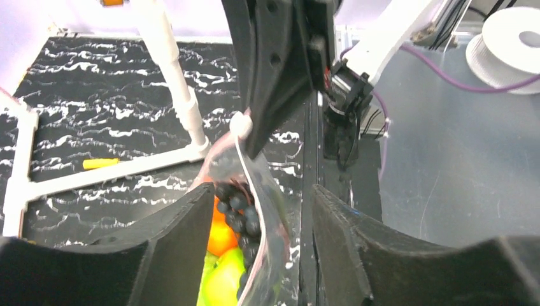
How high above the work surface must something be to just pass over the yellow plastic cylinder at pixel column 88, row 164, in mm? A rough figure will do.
17 millimeters
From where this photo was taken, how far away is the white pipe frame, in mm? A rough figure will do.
293 millimeters
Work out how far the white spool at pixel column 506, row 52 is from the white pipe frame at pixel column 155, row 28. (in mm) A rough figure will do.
716 millimeters
